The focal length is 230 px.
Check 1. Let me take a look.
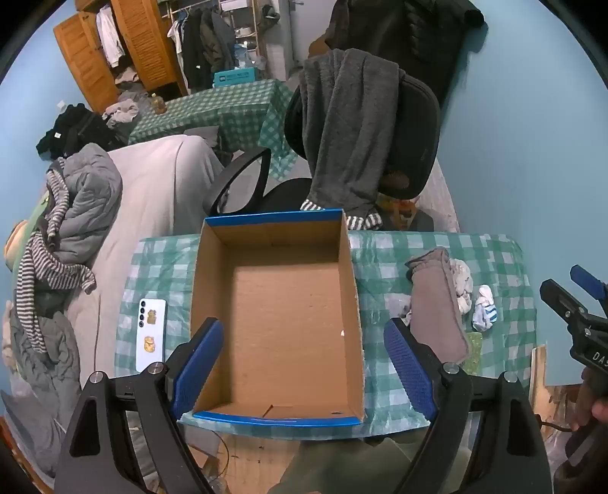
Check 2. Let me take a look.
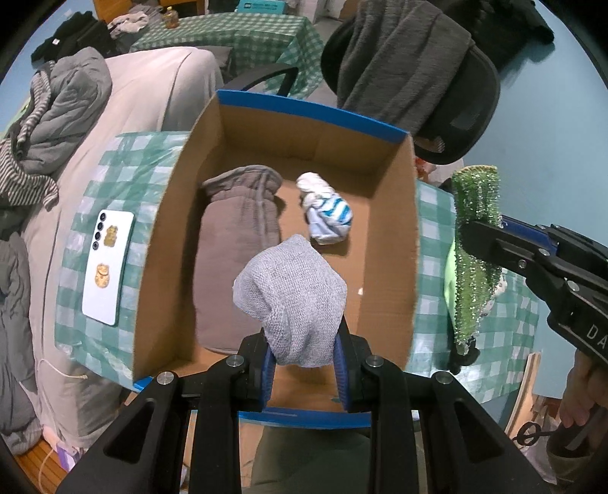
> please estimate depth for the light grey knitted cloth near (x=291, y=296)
9.1 cm.
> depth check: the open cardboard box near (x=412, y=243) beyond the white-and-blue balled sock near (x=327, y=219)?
No.
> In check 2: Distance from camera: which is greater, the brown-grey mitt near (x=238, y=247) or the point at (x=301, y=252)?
The brown-grey mitt near (x=238, y=247).
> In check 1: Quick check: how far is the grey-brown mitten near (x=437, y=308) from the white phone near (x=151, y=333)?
53.2 cm.
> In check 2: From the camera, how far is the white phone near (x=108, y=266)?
24.1 cm.
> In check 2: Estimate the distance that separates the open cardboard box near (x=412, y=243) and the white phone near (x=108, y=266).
37.4 cm.
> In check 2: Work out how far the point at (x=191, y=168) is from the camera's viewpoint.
21.1 cm.
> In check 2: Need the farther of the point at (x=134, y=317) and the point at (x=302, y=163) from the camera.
The point at (x=302, y=163).
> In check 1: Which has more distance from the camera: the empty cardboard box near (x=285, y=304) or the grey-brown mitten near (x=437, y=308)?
The empty cardboard box.
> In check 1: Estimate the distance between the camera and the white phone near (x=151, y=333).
38.3 cm.
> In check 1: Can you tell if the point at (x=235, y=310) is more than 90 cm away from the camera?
No.
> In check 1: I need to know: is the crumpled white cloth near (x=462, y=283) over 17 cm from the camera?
Yes.
